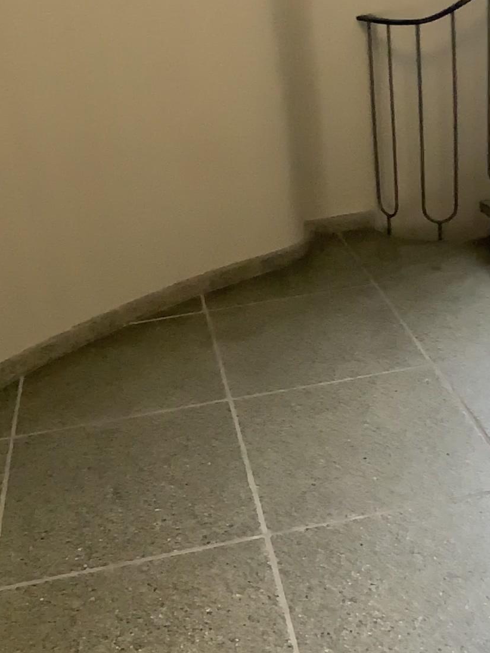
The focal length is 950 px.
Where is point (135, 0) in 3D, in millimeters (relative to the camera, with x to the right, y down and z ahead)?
(-377, -1127, 3356)

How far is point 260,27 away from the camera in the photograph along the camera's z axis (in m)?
3.66

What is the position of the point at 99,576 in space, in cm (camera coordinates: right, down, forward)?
(-35, 60, 230)

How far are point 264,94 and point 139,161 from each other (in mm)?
589

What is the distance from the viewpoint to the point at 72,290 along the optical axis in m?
3.49

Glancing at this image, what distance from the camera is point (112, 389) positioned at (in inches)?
125

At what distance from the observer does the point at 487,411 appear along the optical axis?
2.77 meters

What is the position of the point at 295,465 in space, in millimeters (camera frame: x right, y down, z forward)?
(143, 388, 2641)

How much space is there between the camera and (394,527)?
7.66 ft

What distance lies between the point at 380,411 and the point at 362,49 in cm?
186

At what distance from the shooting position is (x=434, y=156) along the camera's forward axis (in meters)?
4.26

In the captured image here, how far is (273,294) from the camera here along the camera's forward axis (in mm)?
3756

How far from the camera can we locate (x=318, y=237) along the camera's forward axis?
14.0 ft

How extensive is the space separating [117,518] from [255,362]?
0.90 m

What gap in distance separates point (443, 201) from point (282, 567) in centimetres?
251

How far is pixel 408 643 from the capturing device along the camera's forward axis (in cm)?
197
